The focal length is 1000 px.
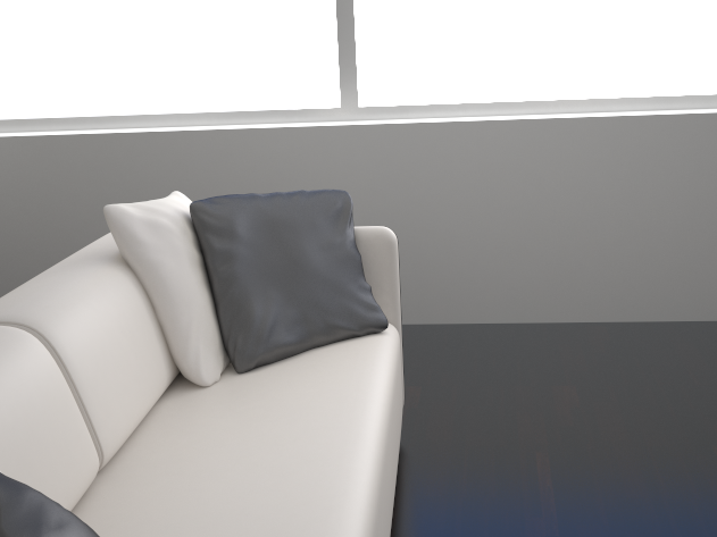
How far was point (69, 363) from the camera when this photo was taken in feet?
6.92

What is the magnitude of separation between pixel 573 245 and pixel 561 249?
49 millimetres

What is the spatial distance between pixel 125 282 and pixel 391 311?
2.94ft

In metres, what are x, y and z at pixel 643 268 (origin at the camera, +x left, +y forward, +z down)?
(-1.19, 4.17, 0.00)

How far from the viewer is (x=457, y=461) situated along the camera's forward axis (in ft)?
9.83

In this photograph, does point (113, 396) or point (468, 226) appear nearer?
point (113, 396)

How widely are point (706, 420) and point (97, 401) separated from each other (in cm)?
194

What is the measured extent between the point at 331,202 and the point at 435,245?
1.31m

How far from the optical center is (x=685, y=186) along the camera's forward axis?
4072mm

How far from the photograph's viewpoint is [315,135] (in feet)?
13.8

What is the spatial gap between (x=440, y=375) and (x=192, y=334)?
4.35 ft

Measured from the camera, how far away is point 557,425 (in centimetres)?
322

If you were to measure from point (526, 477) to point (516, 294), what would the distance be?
1.49 meters

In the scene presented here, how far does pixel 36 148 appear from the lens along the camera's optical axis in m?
4.39

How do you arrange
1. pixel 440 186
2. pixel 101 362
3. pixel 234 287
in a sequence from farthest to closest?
1. pixel 440 186
2. pixel 234 287
3. pixel 101 362

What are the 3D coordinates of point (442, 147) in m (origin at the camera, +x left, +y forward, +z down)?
(-0.35, 4.16, -0.51)

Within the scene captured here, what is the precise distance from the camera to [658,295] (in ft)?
13.8

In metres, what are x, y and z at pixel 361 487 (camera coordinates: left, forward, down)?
(-0.01, 2.01, 0.42)

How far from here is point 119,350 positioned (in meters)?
2.34

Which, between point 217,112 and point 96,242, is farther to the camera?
point 217,112

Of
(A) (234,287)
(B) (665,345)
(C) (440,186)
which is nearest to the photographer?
(A) (234,287)

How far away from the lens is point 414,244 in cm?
428

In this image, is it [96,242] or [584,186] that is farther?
[584,186]
